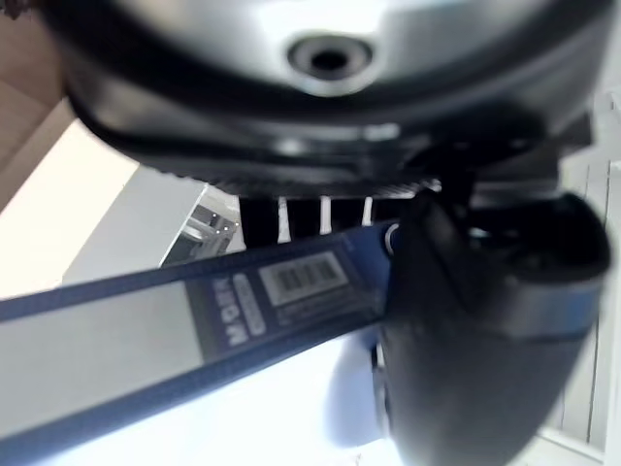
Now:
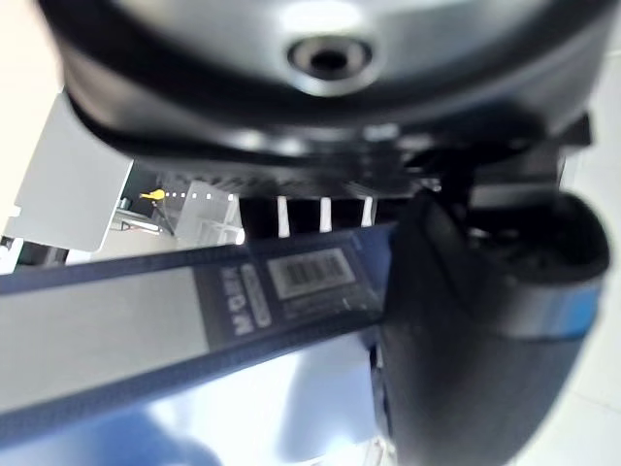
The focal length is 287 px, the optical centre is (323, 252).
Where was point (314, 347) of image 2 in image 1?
moved
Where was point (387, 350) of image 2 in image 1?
on the gripper
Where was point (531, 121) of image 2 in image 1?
on the gripper
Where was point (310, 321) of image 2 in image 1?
moved
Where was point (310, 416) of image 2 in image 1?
out of view
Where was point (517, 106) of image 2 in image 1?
on the gripper
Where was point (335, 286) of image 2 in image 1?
moved
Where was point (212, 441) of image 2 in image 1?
out of view
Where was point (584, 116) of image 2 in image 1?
on the gripper
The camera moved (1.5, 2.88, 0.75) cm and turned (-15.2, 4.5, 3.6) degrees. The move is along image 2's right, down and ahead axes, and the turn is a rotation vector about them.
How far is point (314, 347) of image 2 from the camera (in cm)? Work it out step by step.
Same point in image 1: it moved, so can't triangulate
Depth by eye ≈ 7.5 cm
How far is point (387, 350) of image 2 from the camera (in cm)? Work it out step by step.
Same point in image 1: it moves with the camera, so can't triangulate
Depth by eye ≈ 7.0 cm
